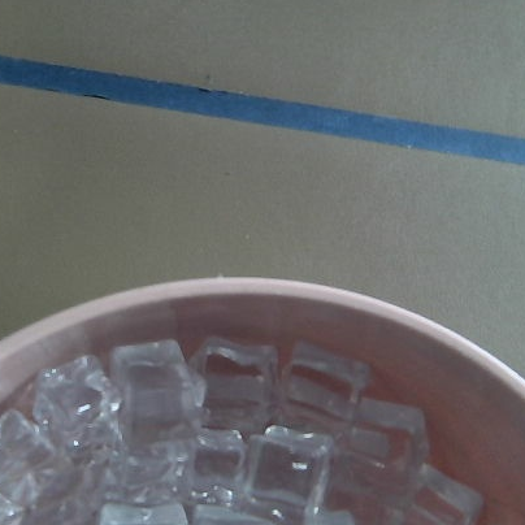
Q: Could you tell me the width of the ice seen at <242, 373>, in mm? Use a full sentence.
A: Width-wise, the ice seen at <242, 373> comes in at 20 millimeters.
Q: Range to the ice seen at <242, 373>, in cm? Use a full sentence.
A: The ice seen at <242, 373> lies at roughly 18.0 centimeters from the camera.
